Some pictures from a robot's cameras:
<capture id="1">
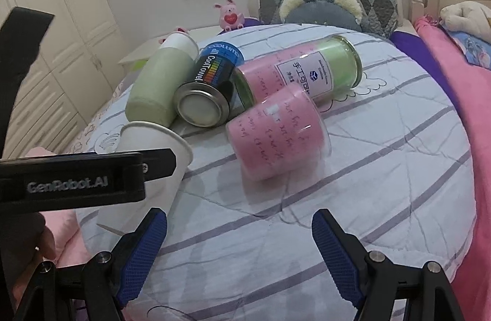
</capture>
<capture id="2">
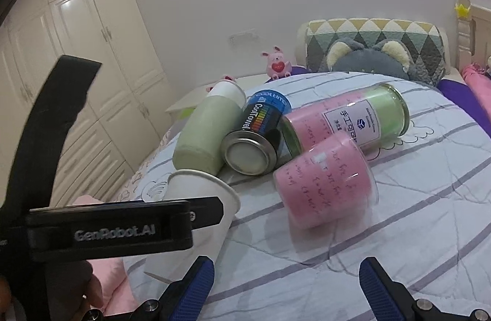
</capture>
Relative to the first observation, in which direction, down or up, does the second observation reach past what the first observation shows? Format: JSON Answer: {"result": "up"}
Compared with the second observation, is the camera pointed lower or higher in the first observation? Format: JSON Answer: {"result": "lower"}
